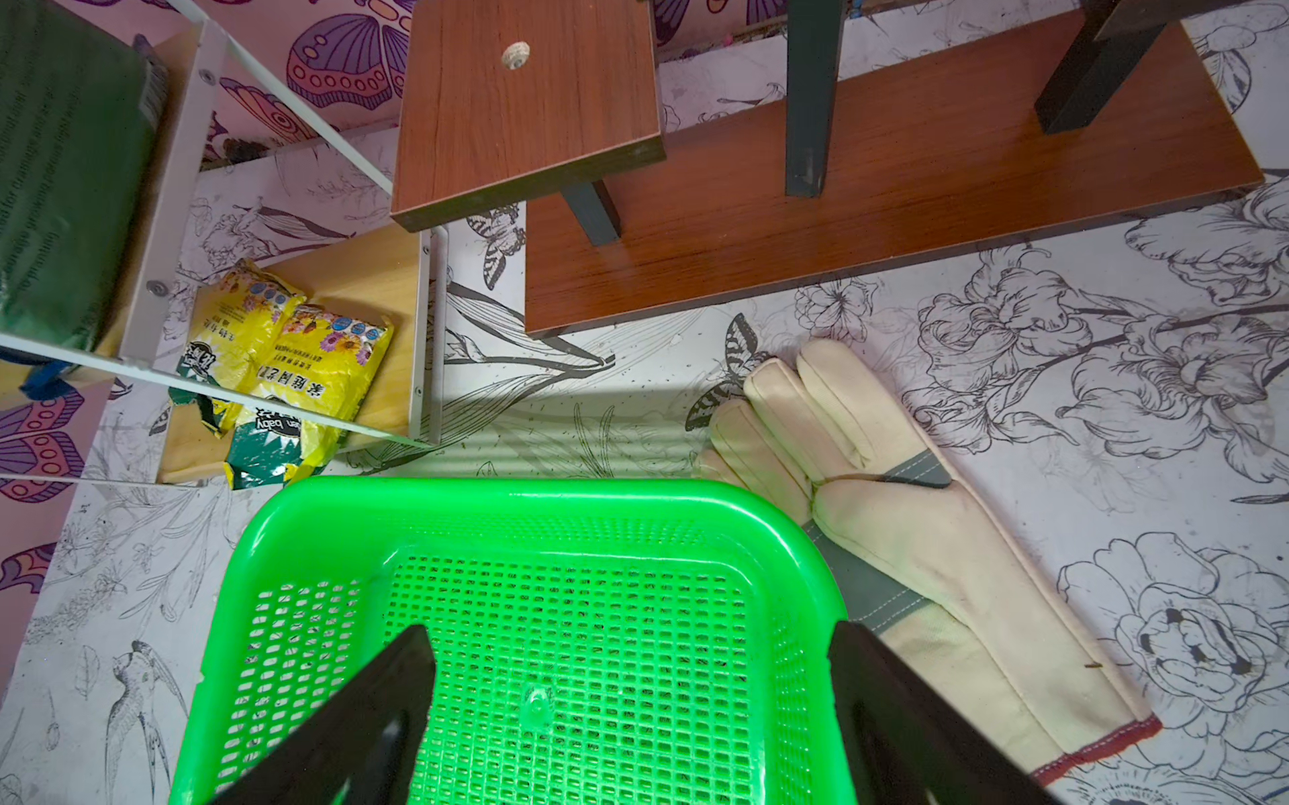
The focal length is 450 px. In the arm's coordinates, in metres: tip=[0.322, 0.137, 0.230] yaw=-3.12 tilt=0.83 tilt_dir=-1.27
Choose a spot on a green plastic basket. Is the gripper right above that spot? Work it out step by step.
Green plastic basket: at (628, 613)
Going straight down, the gripper lands at: (733, 588)
Error right in the image ≈ -0.071 m
Error up in the image ≈ -0.015 m
Image right, in the arm's axes = (cos(yaw), sin(yaw)) = (cos(-3.12), sin(-3.12)) = (-1.000, -0.022)
Image up, in the arm's axes = (-sin(yaw), cos(yaw)) = (0.022, -1.000)
Move = error right × image right + error up × image up = -0.071 × (-1.000, -0.022) + (-0.015) × (0.022, -1.000) = (0.071, 0.017) m
New position = tip + move = (0.322, 0.137) + (0.071, 0.017) = (0.393, 0.154) m
Distance to move = √(0.071² + 0.017²) = 0.073 m
Lined up (within 0.02 m)? 0.073 ≥ 0.02, so no
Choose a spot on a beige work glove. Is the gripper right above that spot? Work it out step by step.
Beige work glove: at (821, 443)
Going straight down, the gripper lands at: (733, 588)
Error right in the image ≈ 0.062 m
Error up in the image ≈ 0.083 m
Image right, in the arm's axes = (cos(yaw), sin(yaw)) = (cos(-3.12), sin(-3.12)) = (-1.000, -0.022)
Image up, in the arm's axes = (-sin(yaw), cos(yaw)) = (0.022, -1.000)
Move = error right × image right + error up × image up = 0.062 × (-1.000, -0.022) + 0.083 × (0.022, -1.000) = (-0.060, -0.084) m
New position = tip + move = (0.322, 0.137) + (-0.060, -0.084) = (0.262, 0.053) m
Distance to move = √((-0.060)² + (-0.084)²) = 0.103 m
Lined up (within 0.02 m)? 0.103 ≥ 0.02, so no
